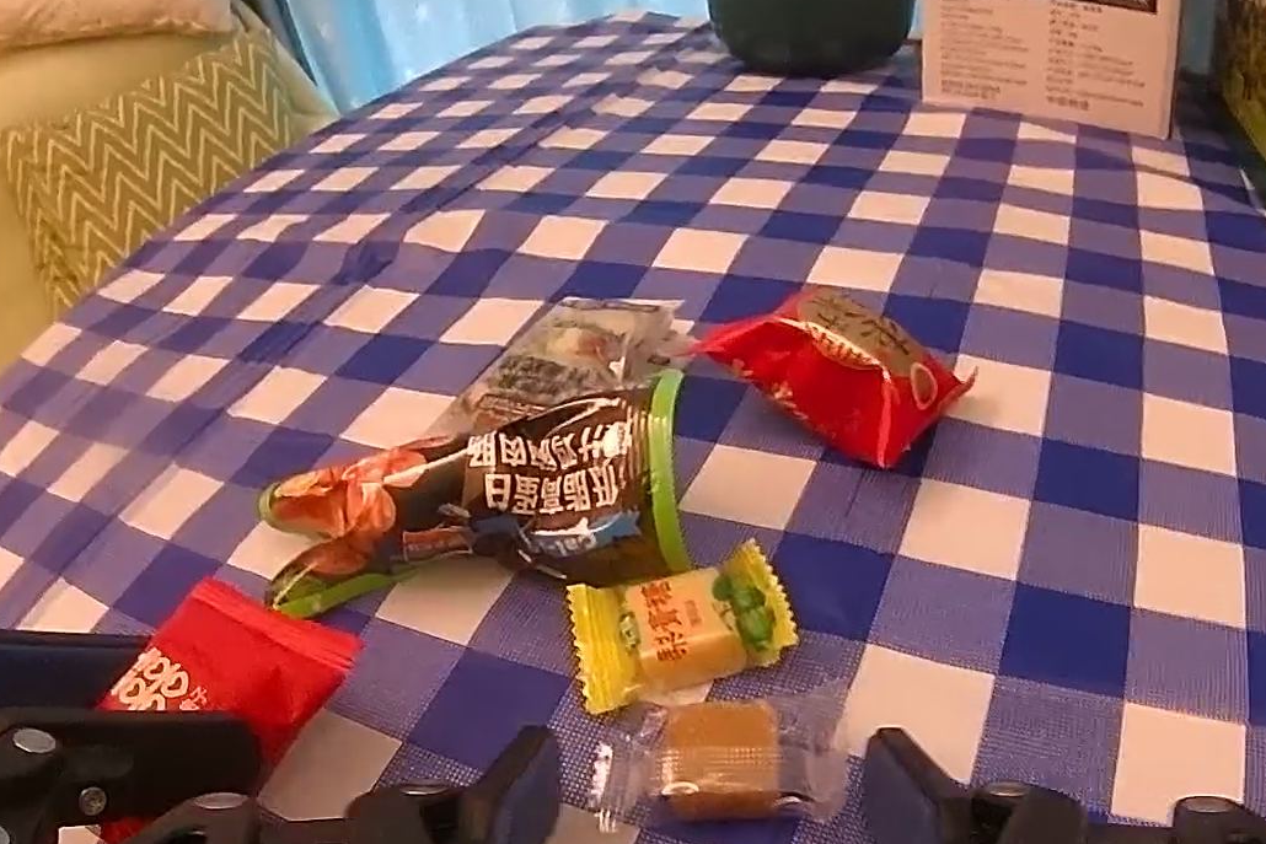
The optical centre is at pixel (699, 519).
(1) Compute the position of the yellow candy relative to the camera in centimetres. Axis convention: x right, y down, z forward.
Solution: (-0.6, 2.1, 18.4)
